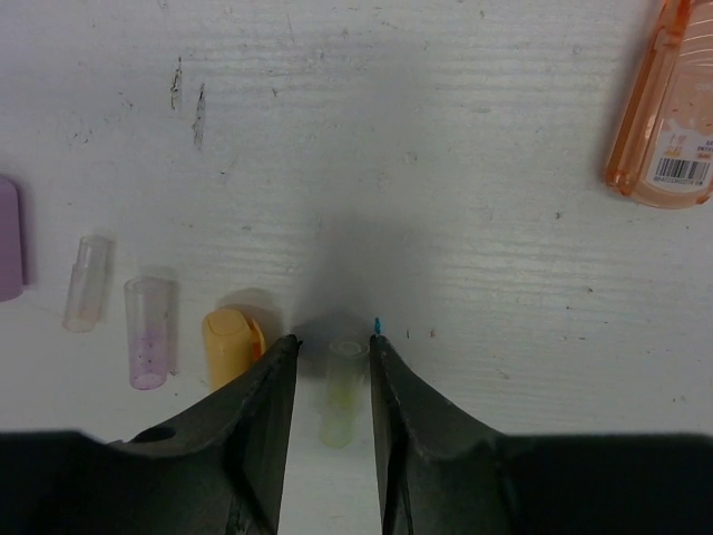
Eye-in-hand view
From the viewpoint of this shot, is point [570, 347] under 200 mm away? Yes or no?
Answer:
yes
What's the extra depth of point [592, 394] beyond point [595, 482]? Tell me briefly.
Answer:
by 121 mm
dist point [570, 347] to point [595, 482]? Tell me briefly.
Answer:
About 127 mm.
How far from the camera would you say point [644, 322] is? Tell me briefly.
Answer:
Close to 141 mm.
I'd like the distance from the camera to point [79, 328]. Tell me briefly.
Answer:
151 mm.
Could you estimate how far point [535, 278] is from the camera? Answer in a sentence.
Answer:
The camera is 138 mm from point [535, 278].
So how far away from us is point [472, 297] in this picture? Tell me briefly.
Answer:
Looks like 142 mm.
